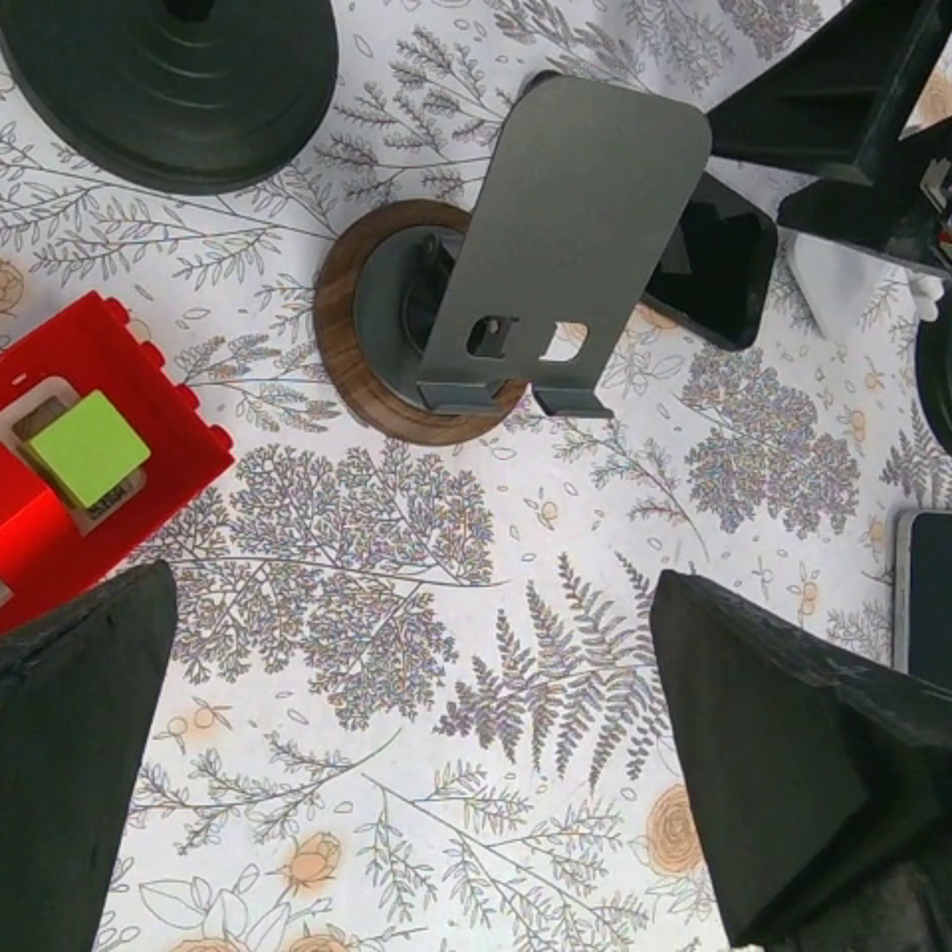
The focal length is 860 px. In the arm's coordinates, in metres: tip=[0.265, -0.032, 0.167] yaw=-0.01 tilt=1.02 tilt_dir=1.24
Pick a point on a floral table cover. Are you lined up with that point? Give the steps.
Floral table cover: at (411, 784)
Where the gripper would land, going straight down: (205, 569)
Offset right in the image ~ 0.079 m
Offset up in the image ~ -0.081 m
Image right, in the arm's axes = (cos(yaw), sin(yaw)) = (cos(-0.01), sin(-0.01)) = (1.000, -0.010)
Image up, in the arm's axes = (-sin(yaw), cos(yaw)) = (0.010, 1.000)
Move = offset right * image right + offset up * image up = 0.079 * (1.000, -0.010) + (-0.081) * (0.010, 1.000) = (0.078, -0.082) m
Target = tip + move = (0.265, -0.032) + (0.078, -0.082) = (0.343, -0.114) m
Distance to move = sqrt(0.078**2 + (-0.082)**2) = 0.113 m
Lined up (within 0.02 m)? 0.113 >= 0.02, so no
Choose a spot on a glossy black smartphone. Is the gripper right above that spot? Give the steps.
Glossy black smartphone: at (943, 536)
Where the gripper would land, going straight down: (205, 569)
Offset right in the image ~ 0.394 m
Offset up in the image ~ 0.013 m
Image right, in the arm's axes = (cos(yaw), sin(yaw)) = (cos(-0.01), sin(-0.01)) = (1.000, -0.010)
Image up, in the arm's axes = (-sin(yaw), cos(yaw)) = (0.010, 1.000)
Move = offset right * image right + offset up * image up = 0.394 * (1.000, -0.010) + 0.013 * (0.010, 1.000) = (0.394, 0.009) m
Target = tip + move = (0.265, -0.032) + (0.394, 0.009) = (0.659, -0.023) m
Distance to move = sqrt(0.394**2 + 0.009**2) = 0.394 m
Lined up (within 0.02 m)? 0.394 >= 0.02, so no
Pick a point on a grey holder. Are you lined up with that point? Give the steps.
Grey holder: at (597, 163)
Where the gripper would land, going straight down: (205, 569)
Offset right in the image ~ 0.079 m
Offset up in the image ~ 0.113 m
Image right, in the arm's axes = (cos(yaw), sin(yaw)) = (cos(-0.01), sin(-0.01)) = (1.000, -0.010)
Image up, in the arm's axes = (-sin(yaw), cos(yaw)) = (0.010, 1.000)
Move = offset right * image right + offset up * image up = 0.079 * (1.000, -0.010) + 0.113 * (0.010, 1.000) = (0.080, 0.112) m
Target = tip + move = (0.265, -0.032) + (0.080, 0.112) = (0.345, 0.080) m
Distance to move = sqrt(0.080**2 + 0.112**2) = 0.138 m
Lined up (within 0.02 m)? 0.138 >= 0.02, so no
